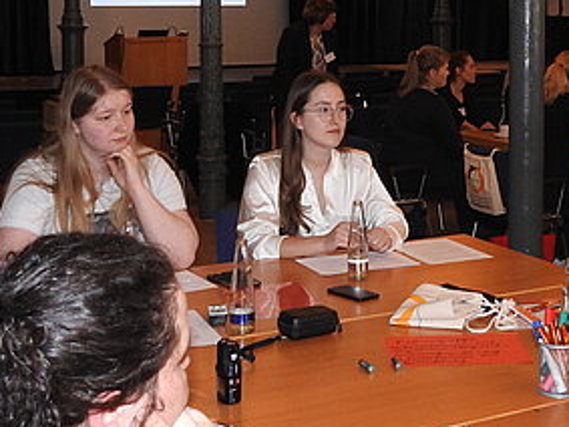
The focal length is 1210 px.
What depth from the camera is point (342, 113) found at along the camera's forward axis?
4.31m

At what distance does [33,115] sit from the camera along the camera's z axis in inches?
375

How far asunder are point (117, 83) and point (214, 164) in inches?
194

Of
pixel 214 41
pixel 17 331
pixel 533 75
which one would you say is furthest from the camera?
pixel 214 41

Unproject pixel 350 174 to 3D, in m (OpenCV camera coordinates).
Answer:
(0.24, -0.14, 4.40)

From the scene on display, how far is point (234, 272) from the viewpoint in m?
3.01

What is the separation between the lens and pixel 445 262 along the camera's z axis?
391cm

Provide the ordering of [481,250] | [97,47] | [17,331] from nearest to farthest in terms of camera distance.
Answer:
[17,331]
[481,250]
[97,47]

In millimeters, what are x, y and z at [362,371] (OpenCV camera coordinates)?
(182, 363, 2786)

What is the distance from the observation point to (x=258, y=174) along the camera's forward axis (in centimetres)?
437

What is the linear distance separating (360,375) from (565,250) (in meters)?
4.26

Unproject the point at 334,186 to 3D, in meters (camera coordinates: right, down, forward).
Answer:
(0.18, -0.10, 4.39)

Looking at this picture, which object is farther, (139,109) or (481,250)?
(139,109)

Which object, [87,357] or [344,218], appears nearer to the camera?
[87,357]

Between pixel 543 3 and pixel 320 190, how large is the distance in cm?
143

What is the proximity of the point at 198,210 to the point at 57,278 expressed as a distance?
834 cm

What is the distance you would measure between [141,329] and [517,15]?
12.7 ft

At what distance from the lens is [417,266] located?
3.85 metres

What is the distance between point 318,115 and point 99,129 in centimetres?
83

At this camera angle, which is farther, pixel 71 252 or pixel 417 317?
pixel 417 317

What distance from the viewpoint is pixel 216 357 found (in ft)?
9.50

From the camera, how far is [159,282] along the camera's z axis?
1.40 meters

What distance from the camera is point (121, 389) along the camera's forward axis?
134 cm
